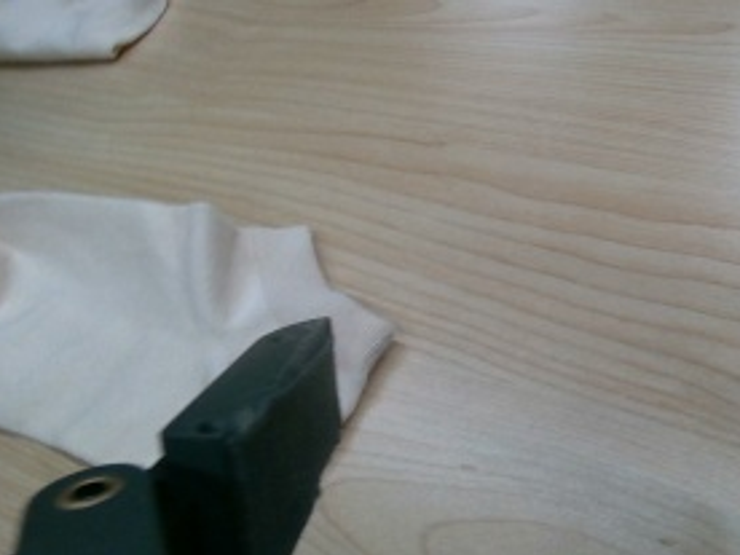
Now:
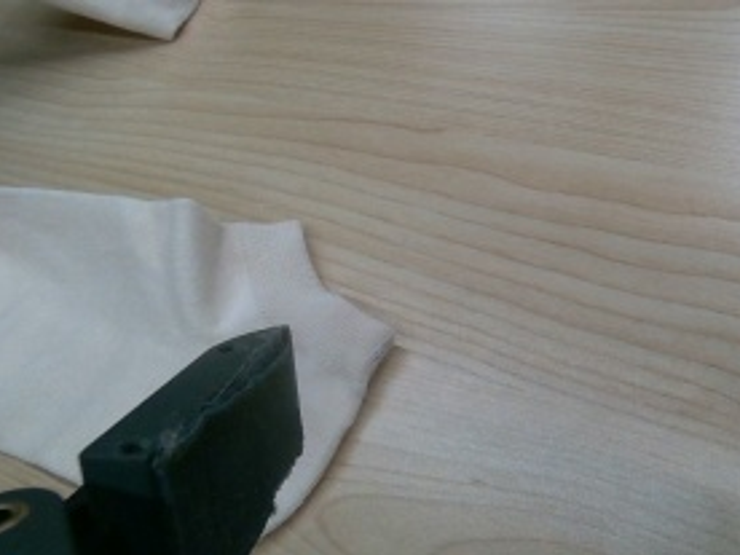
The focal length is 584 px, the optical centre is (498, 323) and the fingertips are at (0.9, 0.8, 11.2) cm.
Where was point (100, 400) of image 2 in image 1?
[119, 389]
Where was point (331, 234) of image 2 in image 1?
[336, 239]
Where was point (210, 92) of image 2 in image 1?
[227, 108]
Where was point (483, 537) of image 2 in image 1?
[472, 518]
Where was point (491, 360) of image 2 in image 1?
[484, 355]
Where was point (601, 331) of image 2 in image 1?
[589, 329]
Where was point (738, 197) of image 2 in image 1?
[722, 206]
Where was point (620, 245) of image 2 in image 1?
[609, 250]
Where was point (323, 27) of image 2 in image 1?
[335, 49]
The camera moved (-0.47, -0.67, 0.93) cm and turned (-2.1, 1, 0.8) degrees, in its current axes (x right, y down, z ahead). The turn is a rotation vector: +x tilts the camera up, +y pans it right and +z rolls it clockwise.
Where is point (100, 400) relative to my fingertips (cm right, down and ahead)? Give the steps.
Match in image 1: (119, 389)
Lens distortion: small
Corrected for the turn = (119, 389) rotated by (2.1, -1, -0.8) degrees = (107, 373)
Shift in y = 373 − 400 = -27 px
Pixels from centre = 373 − 323 = 50 px
Depth = (focal length × move down − pixels from centre × move ahead) / shift = (584 × (-0.67) − 50 × 0.93) / (-27) = (-391.28 − 46.5) / (-27) = -437.78 / (-27) = 16.2 cm
Right of the camera ≈ -11.2 cm
Down from the camera ≈ 2.2 cm
From the fingertips = (right, down, depth) − fingertips = (-11.2, 2.2, 16.2) − (0.9, 0.8, 11.2) = (-12.1, 1.4, 5.0) cm
Would the fingertips close on that exact spot? no
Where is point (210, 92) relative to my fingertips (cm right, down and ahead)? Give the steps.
Match in image 1: (227, 108)
Lens distortion: small
Corrected for the turn = (227, 108) rotated by (2.1, -1, -0.8) degrees = (207, 85)
Shift in y = 85 − 92 = -7 px, too small to triangulate
Estimated depth ≈ 23.7 cm
Right of the camera ≈ -11.8 cm
Down from the camera ≈ -9.5 cm
From the fingertips = (right, down, depth) − fingertips = (-11.8, -9.5, 23.7) − (0.9, 0.8, 11.2) = (-12.7, -10.3, 12.5) cm
Would the fingertips close on that exact spot? no
